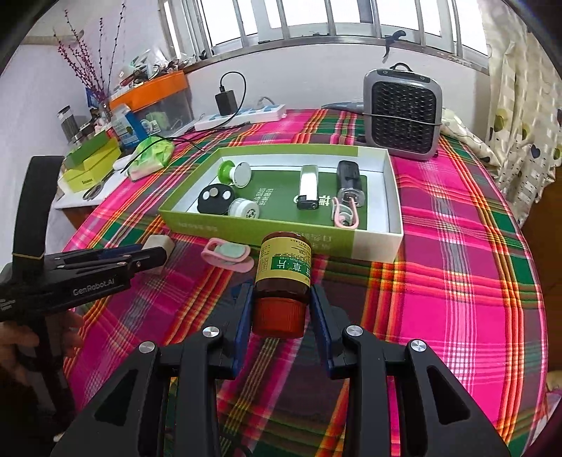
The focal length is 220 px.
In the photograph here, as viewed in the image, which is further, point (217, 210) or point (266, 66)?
point (266, 66)

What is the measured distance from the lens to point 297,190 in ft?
0.804

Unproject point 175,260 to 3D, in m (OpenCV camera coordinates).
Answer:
(-0.107, 0.025, 0.205)

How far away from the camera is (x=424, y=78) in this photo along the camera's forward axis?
17.5 centimetres

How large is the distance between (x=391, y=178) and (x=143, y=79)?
30.19 inches

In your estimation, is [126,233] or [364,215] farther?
[126,233]

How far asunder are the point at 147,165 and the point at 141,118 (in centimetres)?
37.6

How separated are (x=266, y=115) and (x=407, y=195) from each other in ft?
1.242

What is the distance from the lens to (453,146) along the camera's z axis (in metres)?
0.295

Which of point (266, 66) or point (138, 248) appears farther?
point (266, 66)

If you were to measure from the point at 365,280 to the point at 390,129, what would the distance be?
0.221m

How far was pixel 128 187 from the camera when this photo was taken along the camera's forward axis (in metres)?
0.373

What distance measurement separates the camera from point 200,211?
0.231m

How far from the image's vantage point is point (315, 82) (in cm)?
52.8

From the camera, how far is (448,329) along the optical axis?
0.364 ft

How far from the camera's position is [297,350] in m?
0.130

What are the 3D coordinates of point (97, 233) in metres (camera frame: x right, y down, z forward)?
(-0.320, -0.004, 0.280)

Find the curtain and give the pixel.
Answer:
[520,116]
